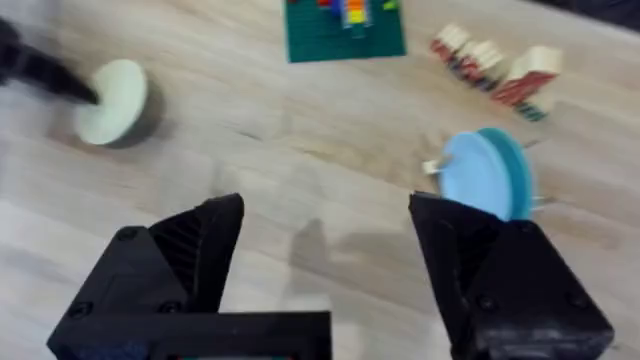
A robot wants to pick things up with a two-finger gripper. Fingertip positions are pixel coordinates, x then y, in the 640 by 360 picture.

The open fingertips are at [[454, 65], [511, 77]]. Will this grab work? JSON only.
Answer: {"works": false, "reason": "finger_hits_object"}

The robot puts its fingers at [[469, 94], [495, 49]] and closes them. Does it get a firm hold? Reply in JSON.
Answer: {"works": true}

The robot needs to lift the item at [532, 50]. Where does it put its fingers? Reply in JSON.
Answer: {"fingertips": [[469, 24], [474, 88]]}

